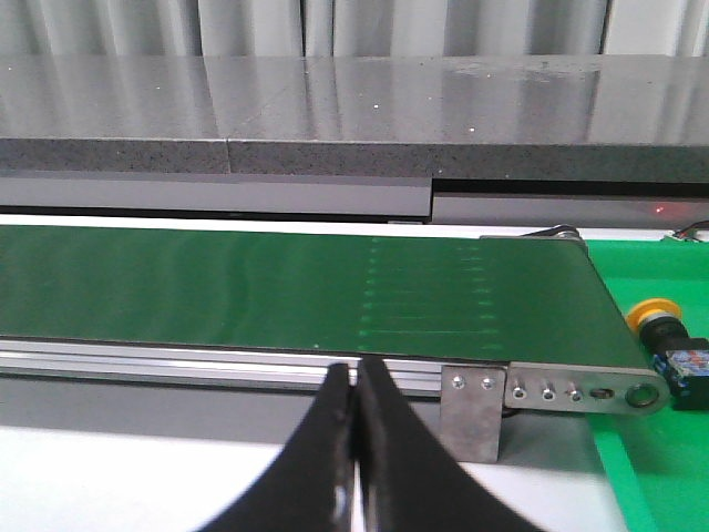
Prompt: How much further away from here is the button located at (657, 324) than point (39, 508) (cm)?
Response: around 8 cm

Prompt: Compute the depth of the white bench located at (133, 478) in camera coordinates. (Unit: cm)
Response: around 31 cm

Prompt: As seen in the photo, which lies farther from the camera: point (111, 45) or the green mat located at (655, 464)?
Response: point (111, 45)

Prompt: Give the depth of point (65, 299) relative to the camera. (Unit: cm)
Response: around 35 cm

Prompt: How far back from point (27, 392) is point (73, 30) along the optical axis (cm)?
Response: around 84 cm

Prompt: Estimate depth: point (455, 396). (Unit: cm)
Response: around 30 cm

